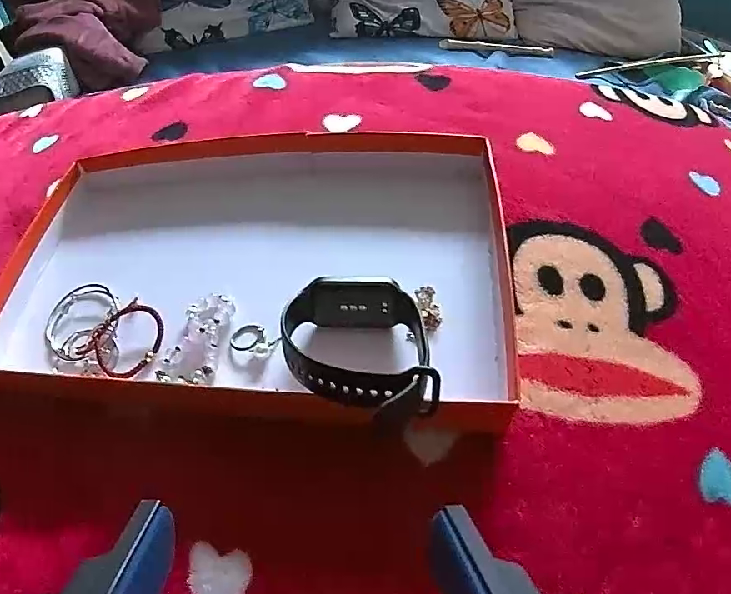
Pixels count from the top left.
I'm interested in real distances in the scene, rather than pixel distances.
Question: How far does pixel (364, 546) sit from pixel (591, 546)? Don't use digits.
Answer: Ten centimetres

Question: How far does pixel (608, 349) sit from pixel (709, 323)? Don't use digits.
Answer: Eight centimetres

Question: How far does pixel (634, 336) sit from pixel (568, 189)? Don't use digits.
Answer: Twelve centimetres

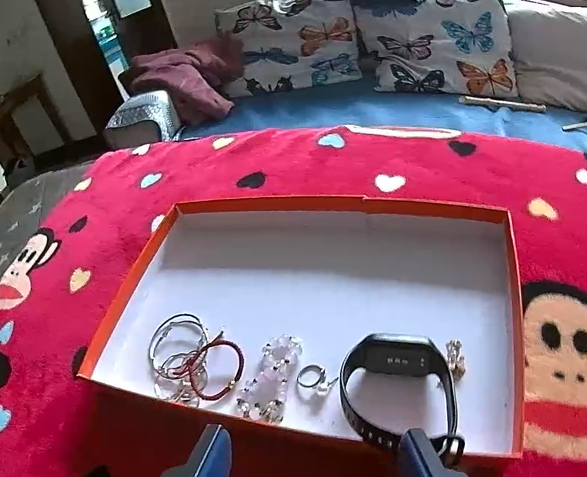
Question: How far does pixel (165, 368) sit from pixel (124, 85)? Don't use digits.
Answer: One hundred fifty-five centimetres

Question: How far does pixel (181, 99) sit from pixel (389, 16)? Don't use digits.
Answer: Eighty-five centimetres

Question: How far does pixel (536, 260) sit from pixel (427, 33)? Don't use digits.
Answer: One hundred thirty-four centimetres

